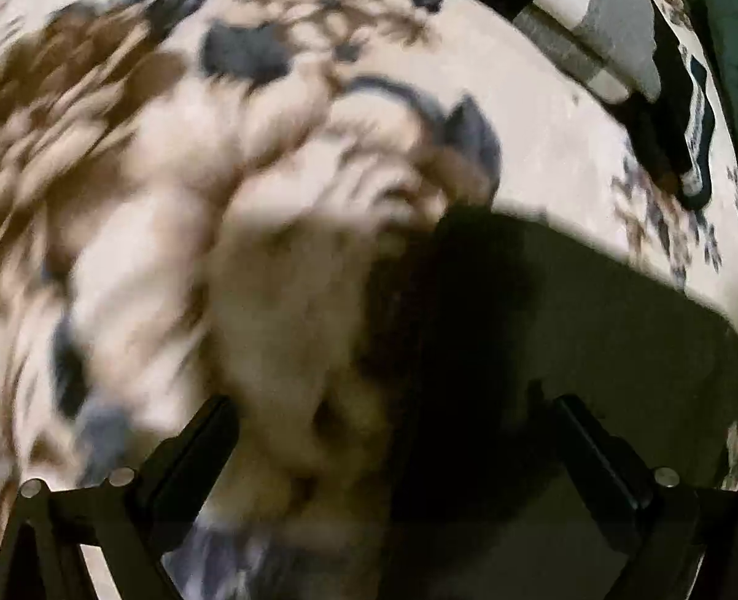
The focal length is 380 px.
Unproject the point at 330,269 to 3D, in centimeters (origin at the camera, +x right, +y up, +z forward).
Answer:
(-1.5, 1.2, 14.9)

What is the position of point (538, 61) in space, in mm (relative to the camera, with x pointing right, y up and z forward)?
(114, 163, 203)

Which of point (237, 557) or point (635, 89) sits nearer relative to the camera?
point (237, 557)

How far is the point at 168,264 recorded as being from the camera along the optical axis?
12.6cm

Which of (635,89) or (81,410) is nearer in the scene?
(81,410)

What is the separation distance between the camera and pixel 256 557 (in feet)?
0.396

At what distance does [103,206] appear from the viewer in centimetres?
11.7

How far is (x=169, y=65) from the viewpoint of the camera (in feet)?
0.420

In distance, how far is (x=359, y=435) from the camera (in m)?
0.145

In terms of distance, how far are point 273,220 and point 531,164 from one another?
145mm

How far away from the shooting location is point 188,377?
12.5cm

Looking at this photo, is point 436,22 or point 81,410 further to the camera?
point 436,22

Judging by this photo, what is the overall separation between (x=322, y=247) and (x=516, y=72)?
0.172 meters

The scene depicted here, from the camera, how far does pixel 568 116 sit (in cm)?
20.6

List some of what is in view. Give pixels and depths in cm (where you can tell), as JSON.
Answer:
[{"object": "flower-patterned bed cover", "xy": [144, 176], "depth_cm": 12.4}, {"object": "small dark garment", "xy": [586, 299]}]

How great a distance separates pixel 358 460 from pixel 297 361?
47 millimetres

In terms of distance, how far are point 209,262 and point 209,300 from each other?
1.4 cm

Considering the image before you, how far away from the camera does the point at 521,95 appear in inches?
7.62
